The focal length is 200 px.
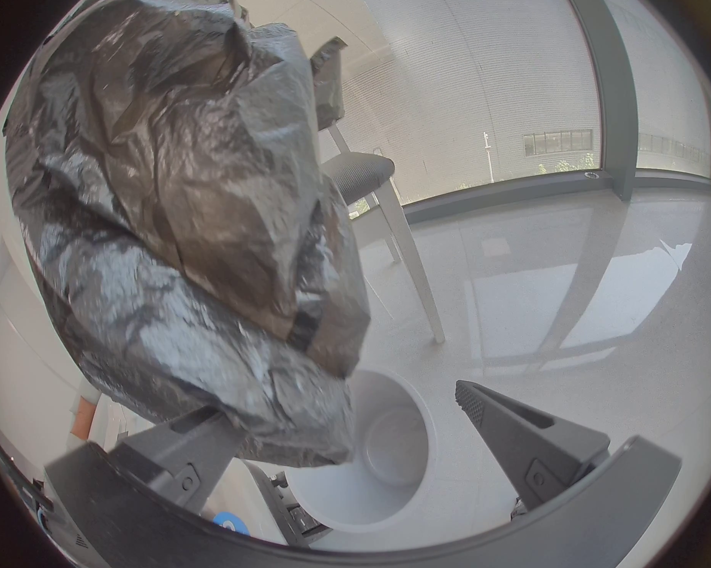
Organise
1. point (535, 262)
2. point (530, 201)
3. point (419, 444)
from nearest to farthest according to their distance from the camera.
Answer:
point (419, 444) → point (535, 262) → point (530, 201)

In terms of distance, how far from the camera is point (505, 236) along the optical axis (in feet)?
1.865

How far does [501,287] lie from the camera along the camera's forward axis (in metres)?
0.477

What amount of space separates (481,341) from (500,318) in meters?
0.083

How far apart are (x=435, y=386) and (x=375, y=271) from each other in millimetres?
484

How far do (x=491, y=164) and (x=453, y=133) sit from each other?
0.207 m

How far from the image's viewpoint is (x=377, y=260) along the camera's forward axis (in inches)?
32.36

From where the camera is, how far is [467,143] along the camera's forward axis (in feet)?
2.000

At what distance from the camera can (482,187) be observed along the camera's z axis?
2.300 feet

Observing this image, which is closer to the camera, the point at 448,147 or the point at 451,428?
the point at 451,428

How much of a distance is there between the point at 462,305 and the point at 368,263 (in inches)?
16.96

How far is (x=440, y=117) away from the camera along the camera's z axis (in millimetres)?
569

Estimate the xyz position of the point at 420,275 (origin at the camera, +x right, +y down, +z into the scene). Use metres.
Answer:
(0.107, -0.015, 0.316)

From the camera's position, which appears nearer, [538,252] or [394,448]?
[394,448]

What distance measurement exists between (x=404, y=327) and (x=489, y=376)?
0.873 feet

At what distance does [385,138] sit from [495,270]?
0.651 m

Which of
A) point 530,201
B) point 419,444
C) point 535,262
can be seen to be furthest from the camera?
point 530,201

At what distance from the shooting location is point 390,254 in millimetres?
806

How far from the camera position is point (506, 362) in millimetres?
359

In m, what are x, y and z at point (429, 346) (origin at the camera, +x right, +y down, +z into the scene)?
(0.192, 0.163, 0.485)

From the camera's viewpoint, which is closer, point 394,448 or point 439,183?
point 394,448

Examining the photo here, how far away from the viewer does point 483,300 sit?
1.594 feet

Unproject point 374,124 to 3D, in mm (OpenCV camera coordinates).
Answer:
(72, -634, 654)
